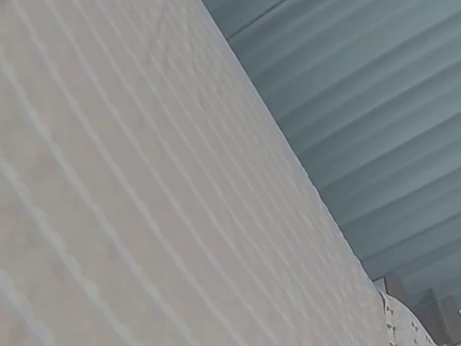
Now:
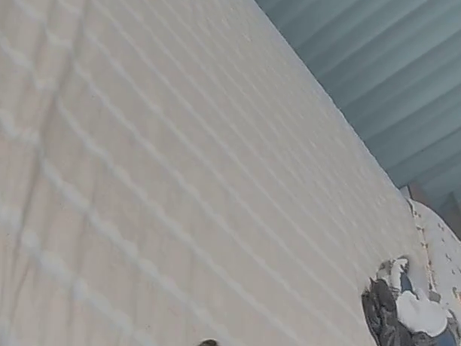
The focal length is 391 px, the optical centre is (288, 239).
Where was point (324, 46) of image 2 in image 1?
[310, 119]
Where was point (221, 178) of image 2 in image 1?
[110, 231]
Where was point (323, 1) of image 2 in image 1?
[314, 72]
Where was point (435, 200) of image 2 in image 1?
[411, 296]
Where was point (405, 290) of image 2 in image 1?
out of view
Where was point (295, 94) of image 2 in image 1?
[261, 159]
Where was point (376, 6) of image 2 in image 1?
[368, 83]
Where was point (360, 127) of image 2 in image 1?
[339, 210]
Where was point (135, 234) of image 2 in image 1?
out of view
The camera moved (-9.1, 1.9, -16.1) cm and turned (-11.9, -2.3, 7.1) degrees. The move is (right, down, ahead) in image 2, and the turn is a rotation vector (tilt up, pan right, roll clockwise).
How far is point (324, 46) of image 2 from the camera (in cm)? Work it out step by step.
Match in image 1: (310, 119)
Lens distortion: too large to triangulate
Depth by eye ≈ 167.9 cm
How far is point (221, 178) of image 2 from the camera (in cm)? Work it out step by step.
Match in image 1: (110, 231)
Lens distortion: too large to triangulate
Depth by eye ≈ 59.2 cm
